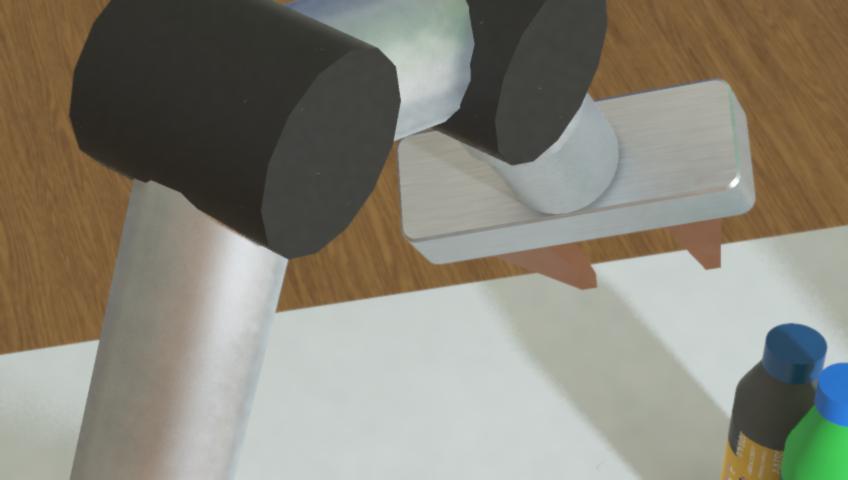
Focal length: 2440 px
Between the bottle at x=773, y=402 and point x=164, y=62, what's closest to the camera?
point x=164, y=62
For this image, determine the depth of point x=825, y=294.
approx. 139.7 cm
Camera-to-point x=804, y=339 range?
approx. 118.3 cm
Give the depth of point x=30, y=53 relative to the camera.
approx. 312.9 cm
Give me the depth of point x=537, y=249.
approx. 106.7 cm
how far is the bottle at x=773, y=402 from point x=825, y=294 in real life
approx. 22.7 cm
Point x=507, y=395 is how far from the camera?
approx. 131.9 cm
